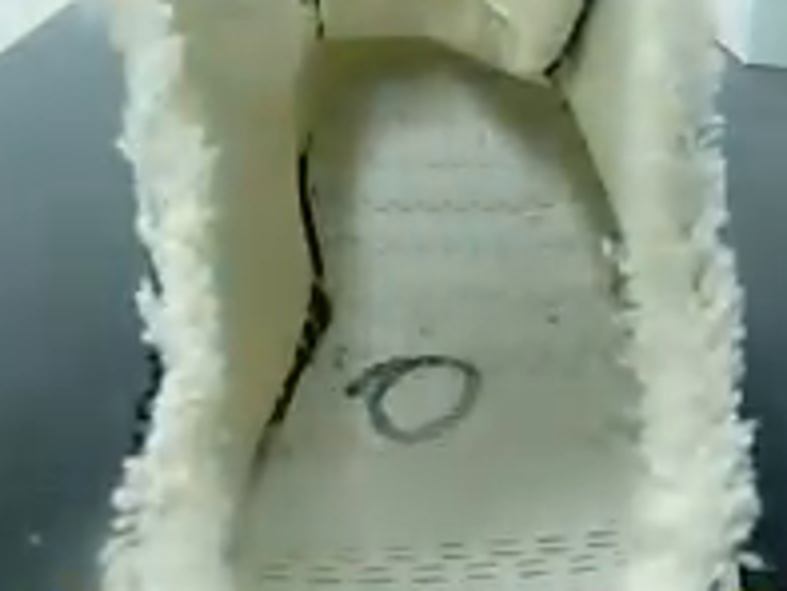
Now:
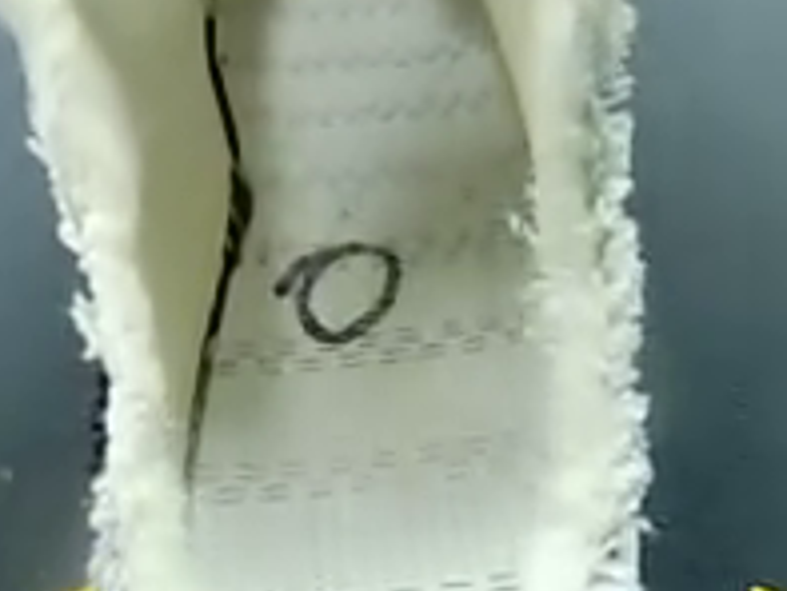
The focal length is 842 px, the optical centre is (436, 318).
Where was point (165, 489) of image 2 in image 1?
[209, 488]
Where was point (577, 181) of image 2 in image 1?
[670, 205]
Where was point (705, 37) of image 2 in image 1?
[786, 209]
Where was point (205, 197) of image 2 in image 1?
[286, 279]
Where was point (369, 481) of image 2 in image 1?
[431, 573]
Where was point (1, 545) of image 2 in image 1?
out of view
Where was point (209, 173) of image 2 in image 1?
[290, 268]
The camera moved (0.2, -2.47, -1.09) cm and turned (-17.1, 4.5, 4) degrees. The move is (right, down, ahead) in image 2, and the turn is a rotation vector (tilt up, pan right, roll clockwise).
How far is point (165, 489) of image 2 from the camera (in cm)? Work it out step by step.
Same point in image 1: (209, 488)
Lens distortion: too large to triangulate
Estimated depth ~ 8.9 cm
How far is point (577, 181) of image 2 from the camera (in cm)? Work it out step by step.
Same point in image 1: (670, 205)
Lens distortion: too large to triangulate
Estimated depth ~ 9.9 cm
